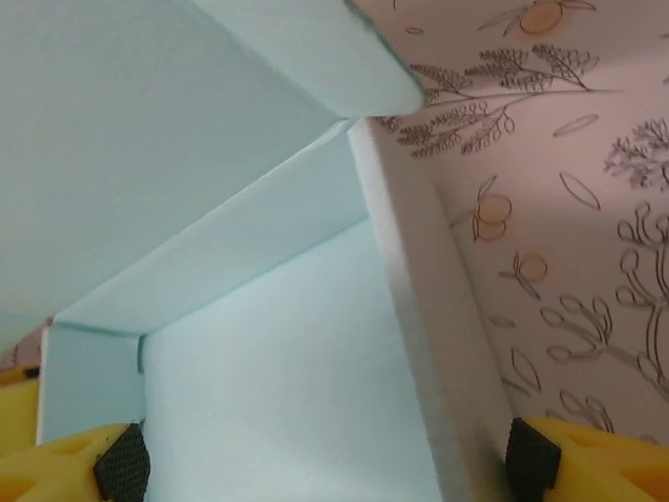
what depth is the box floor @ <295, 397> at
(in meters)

0.154

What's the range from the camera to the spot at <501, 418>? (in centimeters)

10.7

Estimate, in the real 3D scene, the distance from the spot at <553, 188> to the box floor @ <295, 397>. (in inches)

3.9

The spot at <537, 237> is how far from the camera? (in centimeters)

12.5

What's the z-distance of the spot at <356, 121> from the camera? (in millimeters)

108

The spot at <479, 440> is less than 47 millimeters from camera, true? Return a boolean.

false

